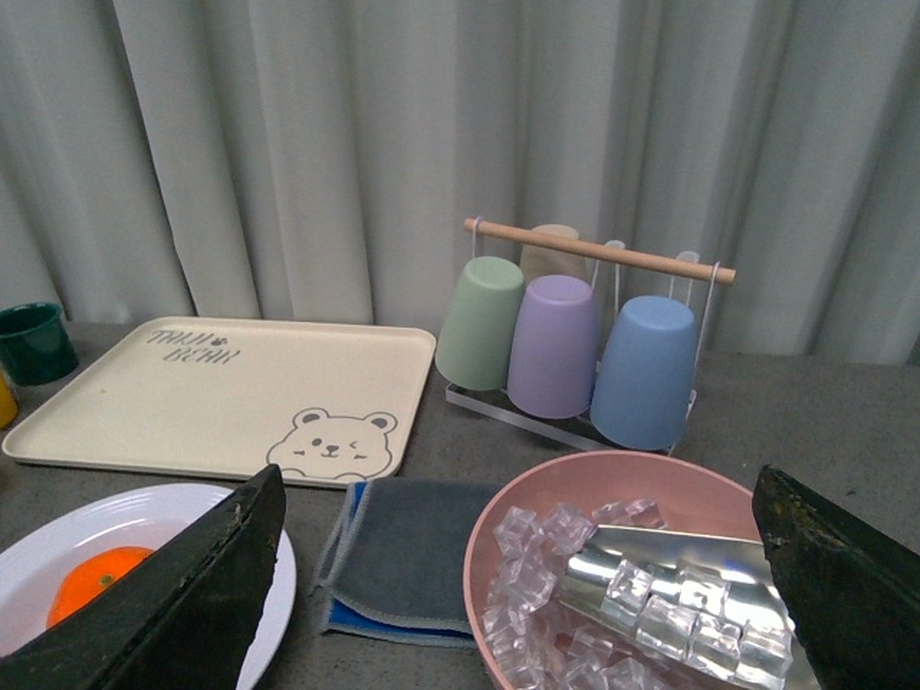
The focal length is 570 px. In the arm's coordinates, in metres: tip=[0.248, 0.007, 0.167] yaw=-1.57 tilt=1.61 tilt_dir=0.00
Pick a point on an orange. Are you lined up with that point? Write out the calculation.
Orange: pixel (88, 581)
Spot straight below the gripper: below the image
Error right in the image ~ -0.245 m
Error up in the image ~ 0.166 m
Image right, in the arm's axes = (cos(yaw), sin(yaw)) = (cos(-1.57), sin(-1.57)) = (0.001, -1.000)
Image up, in the arm's axes = (-sin(yaw), cos(yaw)) = (1.000, 0.001)
Move = error right * image right + error up * image up = -0.245 * (0.001, -1.000) + 0.166 * (1.000, 0.001) = (0.166, 0.245) m
Goal = tip + move = (0.248, 0.007) + (0.166, 0.245) = (0.414, 0.252) m
Length of the move = sqrt(0.166**2 + 0.245**2) = 0.296 m
Lined up (within 0.02 m)? 0.296 >= 0.02, so no
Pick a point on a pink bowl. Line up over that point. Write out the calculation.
Pink bowl: pixel (700, 502)
Spot straight below the gripper: below the image
Error right in the image ~ 0.142 m
Error up in the image ~ 0.206 m
Image right, in the arm's axes = (cos(yaw), sin(yaw)) = (cos(-1.57), sin(-1.57)) = (0.001, -1.000)
Image up, in the arm's axes = (-sin(yaw), cos(yaw)) = (1.000, 0.001)
Move = error right * image right + error up * image up = 0.142 * (0.001, -1.000) + 0.206 * (1.000, 0.001) = (0.206, -0.142) m
Goal = tip + move = (0.248, 0.007) + (0.206, -0.142) = (0.454, -0.135) m
Length of the move = sqrt(0.206**2 + (-0.142)**2) = 0.250 m
Lined up already (within 0.02 m)? 0.250 >= 0.02, so no
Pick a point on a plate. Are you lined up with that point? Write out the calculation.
Plate: pixel (148, 516)
Spot straight below the gripper: below the image
Error right in the image ~ -0.255 m
Error up in the image ~ 0.248 m
Image right, in the arm's axes = (cos(yaw), sin(yaw)) = (cos(-1.57), sin(-1.57)) = (0.001, -1.000)
Image up, in the arm's axes = (-sin(yaw), cos(yaw)) = (1.000, 0.001)
Move = error right * image right + error up * image up = -0.255 * (0.001, -1.000) + 0.248 * (1.000, 0.001) = (0.248, 0.255) m
Goal = tip + move = (0.248, 0.007) + (0.248, 0.255) = (0.496, 0.262) m
Length of the move = sqrt(0.248**2 + 0.255**2) = 0.356 m
Lined up (within 0.02 m)? 0.356 >= 0.02, so no
